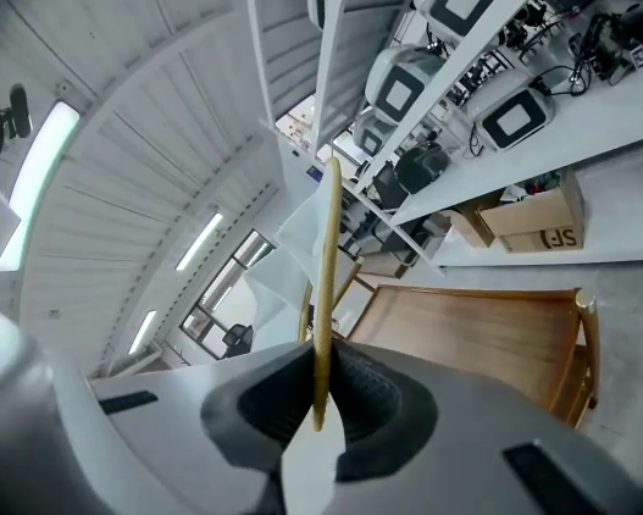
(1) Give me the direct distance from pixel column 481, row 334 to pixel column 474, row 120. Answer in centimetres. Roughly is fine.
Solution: roughly 78 centimetres
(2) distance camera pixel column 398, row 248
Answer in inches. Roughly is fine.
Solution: roughly 62 inches
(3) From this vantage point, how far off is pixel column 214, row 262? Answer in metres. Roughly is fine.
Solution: roughly 4.17 metres
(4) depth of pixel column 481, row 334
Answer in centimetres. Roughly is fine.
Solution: roughly 24 centimetres
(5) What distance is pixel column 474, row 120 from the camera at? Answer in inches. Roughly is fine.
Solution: roughly 19 inches
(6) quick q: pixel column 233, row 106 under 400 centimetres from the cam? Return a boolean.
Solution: true
